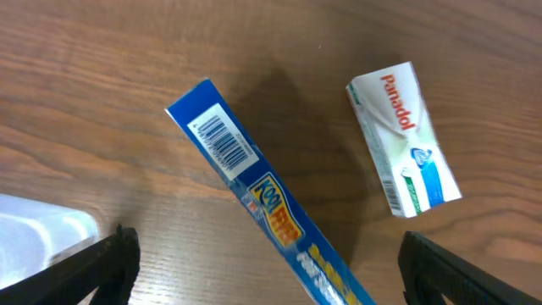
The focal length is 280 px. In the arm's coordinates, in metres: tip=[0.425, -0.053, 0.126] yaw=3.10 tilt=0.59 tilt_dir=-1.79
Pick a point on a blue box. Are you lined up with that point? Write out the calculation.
Blue box: at (255, 203)
Going straight down, the gripper lands at: (250, 217)
Gap right in the image ≈ -0.003 m
Gap up in the image ≈ 0.015 m
Image right, in the arm's axes = (cos(yaw), sin(yaw)) = (cos(3.10), sin(3.10)) = (-0.999, 0.042)
Image up, in the arm's axes = (-sin(yaw), cos(yaw)) = (-0.042, -0.999)
Move = gap right × image right + gap up × image up = -0.003 × (-0.999, 0.042) + 0.015 × (-0.042, -0.999) = (0.002, -0.015) m
Target = tip + move = (0.425, -0.053) + (0.002, -0.015) = (0.427, -0.068) m
Length of the move = √(0.002² + (-0.015)²) = 0.015 m
Lined up (within 0.02 m)? 0.015 < 0.02, so yes
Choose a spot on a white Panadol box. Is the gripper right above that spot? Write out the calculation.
White Panadol box: at (406, 140)
Going straight down, the gripper lands at: (250, 217)
Gap right in the image ≈ 0.121 m
Gap up in the image ≈ 0.062 m
Image right, in the arm's axes = (cos(yaw), sin(yaw)) = (cos(3.10), sin(3.10)) = (-0.999, 0.042)
Image up, in the arm's axes = (-sin(yaw), cos(yaw)) = (-0.042, -0.999)
Move = gap right × image right + gap up × image up = 0.121 × (-0.999, 0.042) + 0.062 × (-0.042, -0.999) = (-0.123, -0.057) m
Target = tip + move = (0.425, -0.053) + (-0.123, -0.057) = (0.302, -0.110) m
Length of the move = √((-0.123)² + (-0.057)²) = 0.136 m
Lined up (within 0.02 m)? 0.136 ≥ 0.02, so no
